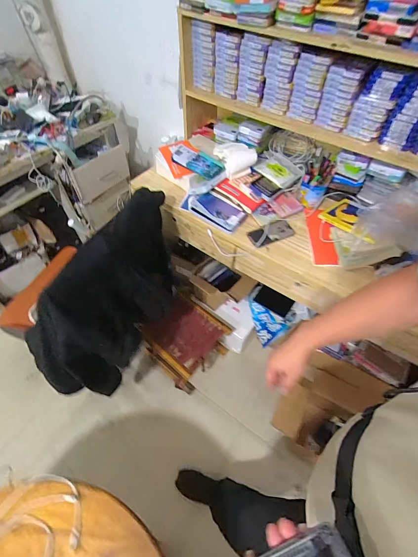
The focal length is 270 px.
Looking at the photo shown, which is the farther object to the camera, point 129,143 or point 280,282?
point 129,143

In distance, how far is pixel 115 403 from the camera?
125.6 cm

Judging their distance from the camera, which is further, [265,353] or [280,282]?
[265,353]

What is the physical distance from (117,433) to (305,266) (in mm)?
1050

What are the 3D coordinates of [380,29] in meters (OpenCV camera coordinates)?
(0.438, -0.635, 0.699)

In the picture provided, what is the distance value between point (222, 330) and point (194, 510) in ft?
2.204

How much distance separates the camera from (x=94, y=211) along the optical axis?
4.971 feet

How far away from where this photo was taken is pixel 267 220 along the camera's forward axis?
96.7 cm

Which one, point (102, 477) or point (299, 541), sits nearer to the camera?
point (299, 541)

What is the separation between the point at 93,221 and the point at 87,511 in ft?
4.249

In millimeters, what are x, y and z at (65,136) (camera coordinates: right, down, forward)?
(-663, -658, 1265)

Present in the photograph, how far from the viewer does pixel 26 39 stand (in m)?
1.322

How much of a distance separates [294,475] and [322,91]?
142.1 centimetres

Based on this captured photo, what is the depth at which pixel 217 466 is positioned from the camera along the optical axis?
1.137 metres

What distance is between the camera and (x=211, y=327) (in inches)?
48.24

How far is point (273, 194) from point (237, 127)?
327 mm

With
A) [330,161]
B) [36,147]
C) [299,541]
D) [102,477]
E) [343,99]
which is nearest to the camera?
[299,541]

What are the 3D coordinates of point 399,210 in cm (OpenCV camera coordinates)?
(58.5, -20.8, 84.1)

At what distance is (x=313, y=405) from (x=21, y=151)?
5.436 feet

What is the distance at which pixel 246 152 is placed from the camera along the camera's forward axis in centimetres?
102.8

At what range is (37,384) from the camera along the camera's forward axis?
1382 mm

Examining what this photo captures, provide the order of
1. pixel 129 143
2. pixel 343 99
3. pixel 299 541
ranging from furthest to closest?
pixel 129 143
pixel 343 99
pixel 299 541

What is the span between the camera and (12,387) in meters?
1.381
